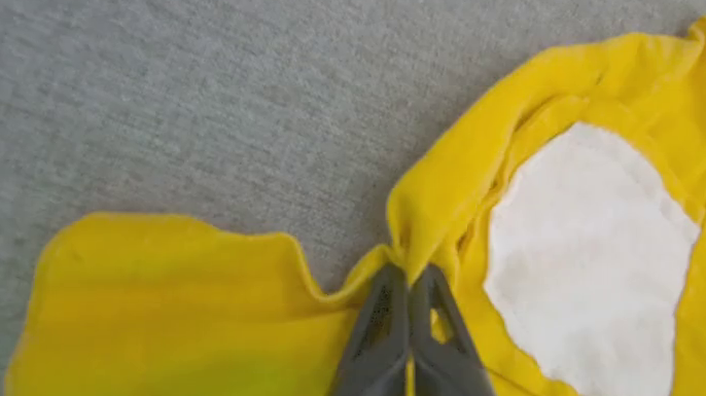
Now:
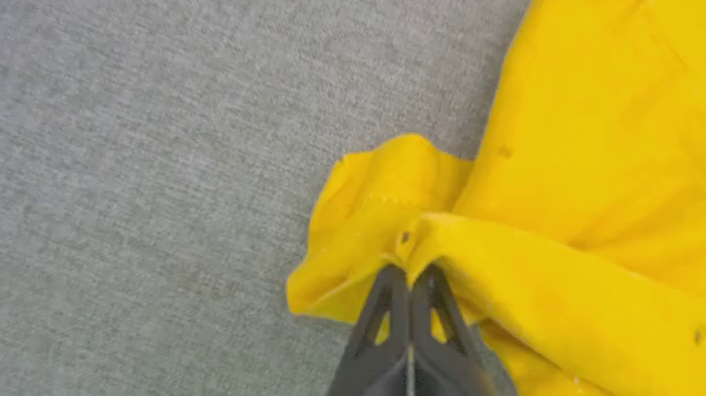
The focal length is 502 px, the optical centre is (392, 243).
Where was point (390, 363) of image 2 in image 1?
moved
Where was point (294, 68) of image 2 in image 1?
out of view
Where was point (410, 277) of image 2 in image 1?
moved
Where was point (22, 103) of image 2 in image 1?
out of view
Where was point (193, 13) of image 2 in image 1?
out of view
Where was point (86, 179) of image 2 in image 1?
out of view
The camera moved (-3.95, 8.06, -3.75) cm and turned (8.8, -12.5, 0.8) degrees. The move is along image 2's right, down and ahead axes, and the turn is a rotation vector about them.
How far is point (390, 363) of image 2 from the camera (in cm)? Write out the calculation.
In image 1: it moved, so can't triangulate
Estimated depth ≈ 7.7 cm
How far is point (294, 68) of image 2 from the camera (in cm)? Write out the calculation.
In image 1: out of view, so can't triangulate
Estimated depth ≈ 12.6 cm
